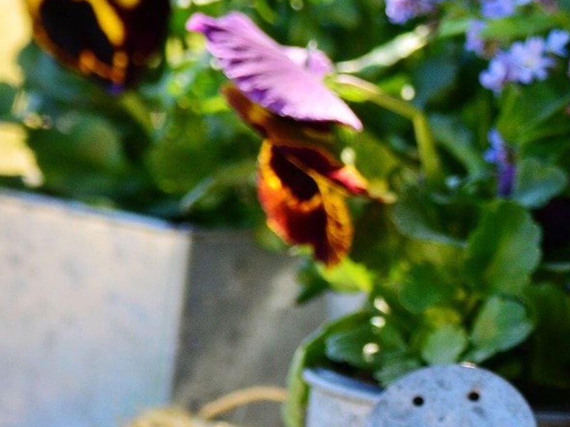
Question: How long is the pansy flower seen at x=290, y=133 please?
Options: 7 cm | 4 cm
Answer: 7 cm

